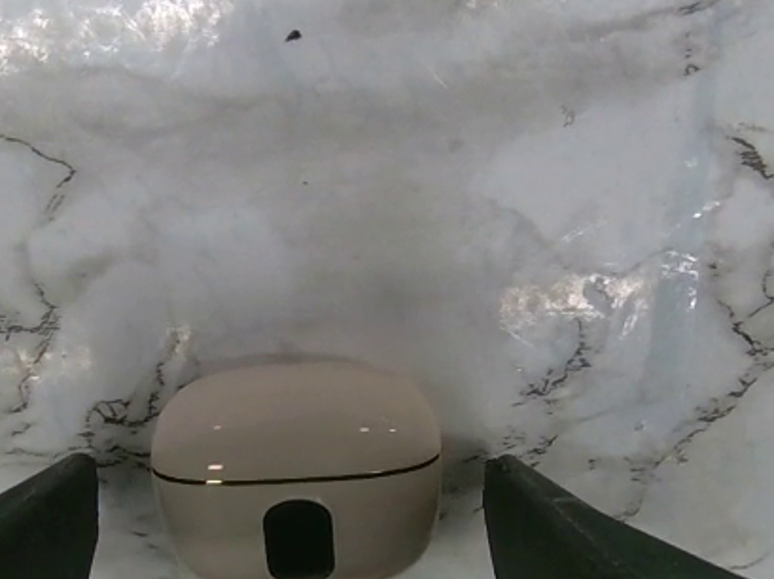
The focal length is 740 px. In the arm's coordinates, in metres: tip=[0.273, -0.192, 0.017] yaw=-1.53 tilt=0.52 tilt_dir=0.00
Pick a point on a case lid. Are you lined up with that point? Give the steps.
Case lid: at (286, 421)
Spot straight below the gripper: (291, 471)
Gap right in the image ≈ 0.000 m
Gap up in the image ≈ 0.017 m
Image right, in the arm's axes = (cos(yaw), sin(yaw)) = (cos(-1.53), sin(-1.53)) = (0.041, -0.999)
Image up, in the arm's axes = (-sin(yaw), cos(yaw)) = (0.999, 0.041)
Move = gap right * image right + gap up * image up = 0.000 * (0.041, -0.999) + 0.017 * (0.999, 0.041) = (0.017, 0.001) m
Goal = tip + move = (0.273, -0.192) + (0.017, 0.001) = (0.290, -0.191) m
Distance to move = sqrt(0.017^2 + 0.001^2) = 0.017 m
Lined up (within 0.02 m)? 0.017 < 0.02, so yes
